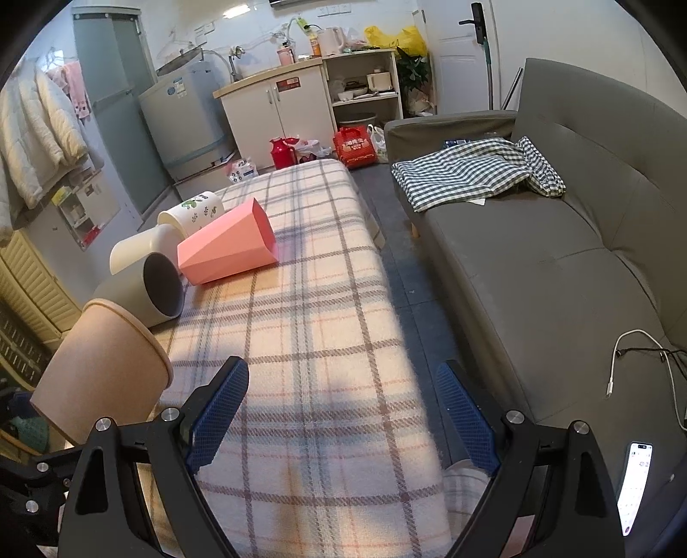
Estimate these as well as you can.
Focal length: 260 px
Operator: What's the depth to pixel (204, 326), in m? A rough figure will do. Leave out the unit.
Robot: 0.22
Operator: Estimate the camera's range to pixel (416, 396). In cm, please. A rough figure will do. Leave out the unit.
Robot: 15
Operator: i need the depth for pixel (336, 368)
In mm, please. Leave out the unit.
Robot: 172
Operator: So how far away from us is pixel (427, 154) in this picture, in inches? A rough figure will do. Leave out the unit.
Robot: 33
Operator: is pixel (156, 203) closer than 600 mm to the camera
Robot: No
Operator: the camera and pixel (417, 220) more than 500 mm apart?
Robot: Yes
